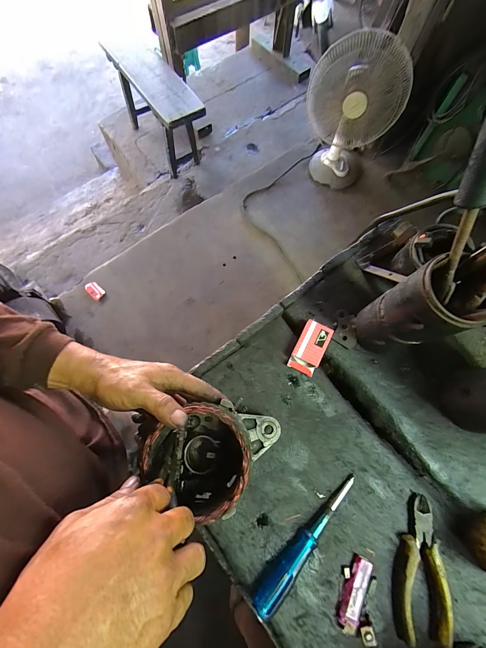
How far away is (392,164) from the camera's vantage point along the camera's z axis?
5.079 feet

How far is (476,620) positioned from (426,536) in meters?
0.11

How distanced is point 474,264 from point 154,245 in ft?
4.58

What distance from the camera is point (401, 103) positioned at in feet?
3.87

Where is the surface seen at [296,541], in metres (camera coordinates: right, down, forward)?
(0.072, 0.288, 0.360)

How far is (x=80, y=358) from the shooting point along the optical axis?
30.6 cm

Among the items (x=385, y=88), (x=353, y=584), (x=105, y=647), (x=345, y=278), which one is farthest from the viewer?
(x=385, y=88)

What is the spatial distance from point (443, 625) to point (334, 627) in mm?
127

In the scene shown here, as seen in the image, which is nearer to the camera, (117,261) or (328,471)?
(328,471)

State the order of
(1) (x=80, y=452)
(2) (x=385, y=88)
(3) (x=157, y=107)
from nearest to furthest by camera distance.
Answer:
1. (1) (x=80, y=452)
2. (2) (x=385, y=88)
3. (3) (x=157, y=107)

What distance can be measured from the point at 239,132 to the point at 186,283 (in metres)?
1.43

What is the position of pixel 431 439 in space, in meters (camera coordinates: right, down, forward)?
(0.274, 0.168, 0.388)

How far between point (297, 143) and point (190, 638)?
8.204 feet

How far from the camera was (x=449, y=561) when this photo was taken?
34.9 cm

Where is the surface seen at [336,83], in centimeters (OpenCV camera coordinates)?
(41.7, -106.5, 120.8)

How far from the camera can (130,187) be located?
2.18 metres

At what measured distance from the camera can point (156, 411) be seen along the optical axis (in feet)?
0.93

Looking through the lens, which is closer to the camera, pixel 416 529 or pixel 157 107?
pixel 416 529

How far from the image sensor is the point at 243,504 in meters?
0.38

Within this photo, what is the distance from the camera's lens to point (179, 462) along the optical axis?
0.34 metres

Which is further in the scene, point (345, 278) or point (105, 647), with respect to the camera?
point (345, 278)

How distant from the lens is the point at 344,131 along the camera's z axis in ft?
4.43

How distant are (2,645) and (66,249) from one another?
1912 millimetres
